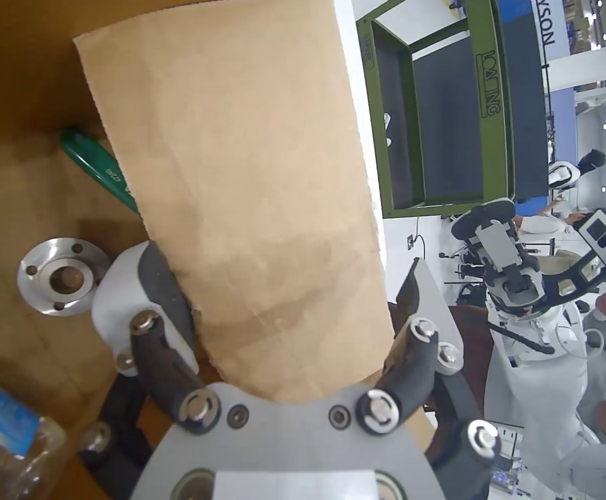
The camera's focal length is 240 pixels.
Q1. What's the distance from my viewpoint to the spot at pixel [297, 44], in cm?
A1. ~10.5 centimetres

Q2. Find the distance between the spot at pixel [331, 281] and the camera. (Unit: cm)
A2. ~13.9 centimetres

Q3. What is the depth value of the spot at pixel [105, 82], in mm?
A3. ~86 millimetres

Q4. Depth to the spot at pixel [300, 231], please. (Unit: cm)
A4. ~12.6 centimetres

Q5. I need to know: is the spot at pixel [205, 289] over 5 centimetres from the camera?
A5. Yes

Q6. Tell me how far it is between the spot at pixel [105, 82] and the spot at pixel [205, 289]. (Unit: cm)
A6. ~9.8 centimetres

